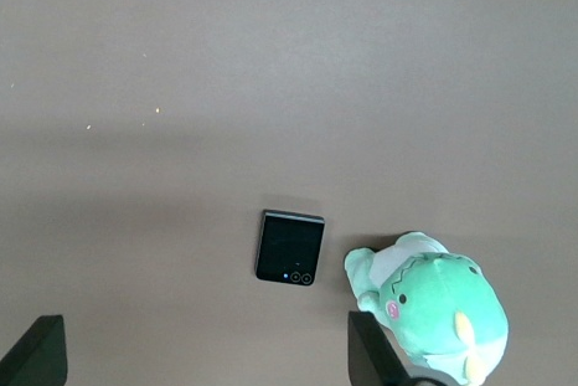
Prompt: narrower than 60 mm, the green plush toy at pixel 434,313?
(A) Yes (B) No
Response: B

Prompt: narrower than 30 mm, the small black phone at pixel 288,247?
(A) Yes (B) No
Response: B

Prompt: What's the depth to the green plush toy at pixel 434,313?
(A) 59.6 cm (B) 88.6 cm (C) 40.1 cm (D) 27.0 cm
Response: C

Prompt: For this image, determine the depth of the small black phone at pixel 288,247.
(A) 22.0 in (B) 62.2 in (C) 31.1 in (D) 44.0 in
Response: A

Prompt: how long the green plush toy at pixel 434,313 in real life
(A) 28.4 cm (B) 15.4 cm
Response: B

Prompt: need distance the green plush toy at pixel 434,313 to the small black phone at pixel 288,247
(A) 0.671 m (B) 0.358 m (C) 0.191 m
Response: C

